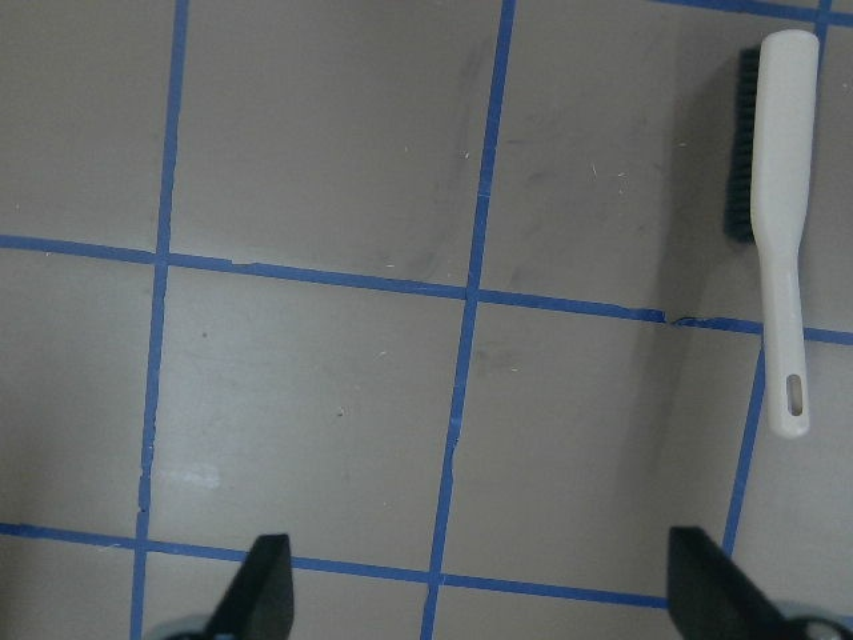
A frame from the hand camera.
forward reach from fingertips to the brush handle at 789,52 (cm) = 27.9
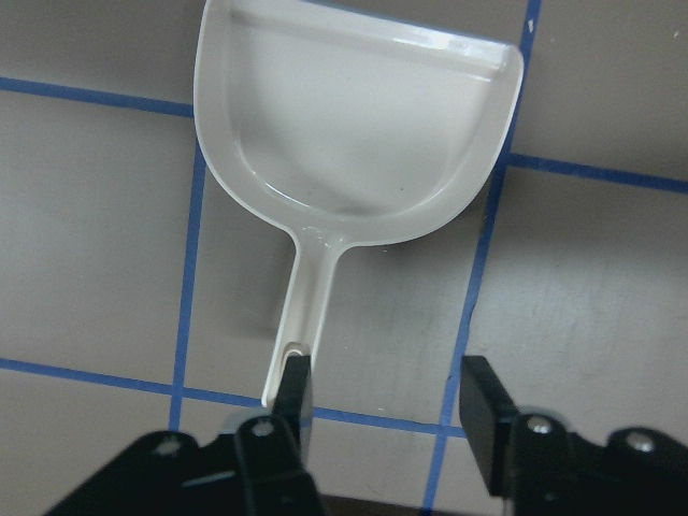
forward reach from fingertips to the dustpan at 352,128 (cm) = 25.7
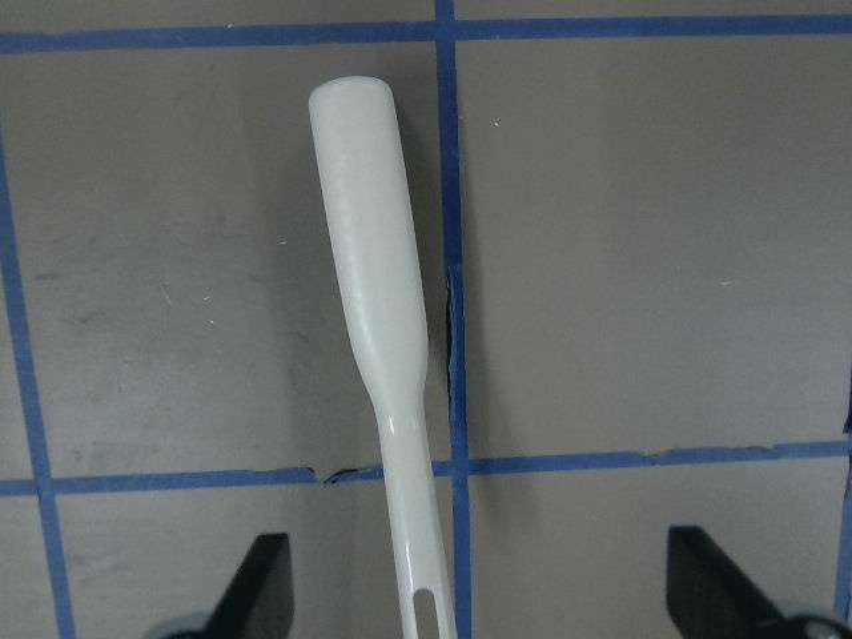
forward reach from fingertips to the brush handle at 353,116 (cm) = 12.5
